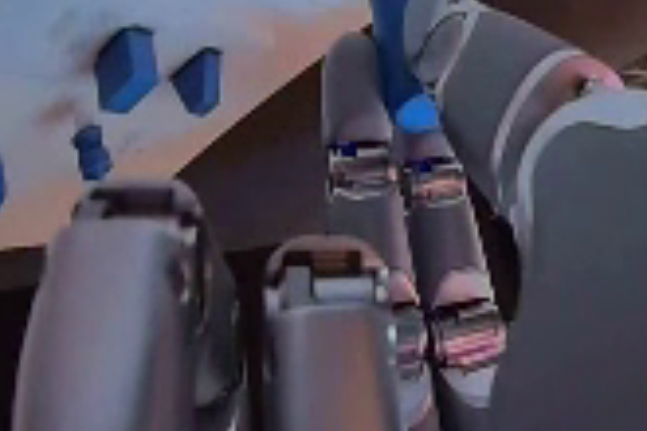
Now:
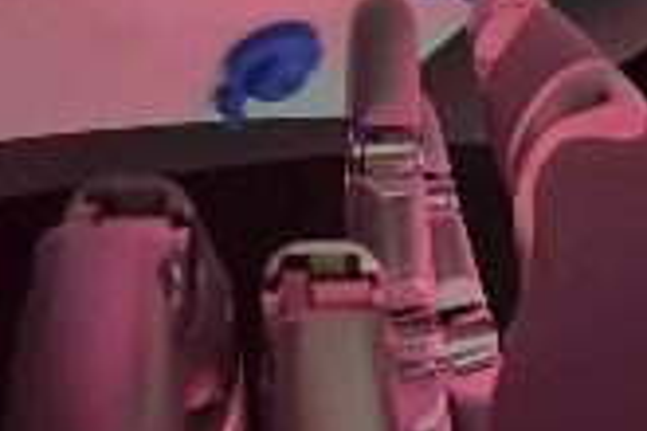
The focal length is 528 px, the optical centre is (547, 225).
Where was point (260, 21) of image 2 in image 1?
out of view
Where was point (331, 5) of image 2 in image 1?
out of view
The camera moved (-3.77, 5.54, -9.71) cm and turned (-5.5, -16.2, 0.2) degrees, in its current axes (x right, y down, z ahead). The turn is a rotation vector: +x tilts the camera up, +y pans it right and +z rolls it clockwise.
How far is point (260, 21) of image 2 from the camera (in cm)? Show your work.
Same point in image 1: out of view, so can't triangulate
Depth ≈ 26.0 cm
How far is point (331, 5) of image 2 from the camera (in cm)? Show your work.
Same point in image 1: out of view, so can't triangulate
Depth ≈ 28.5 cm
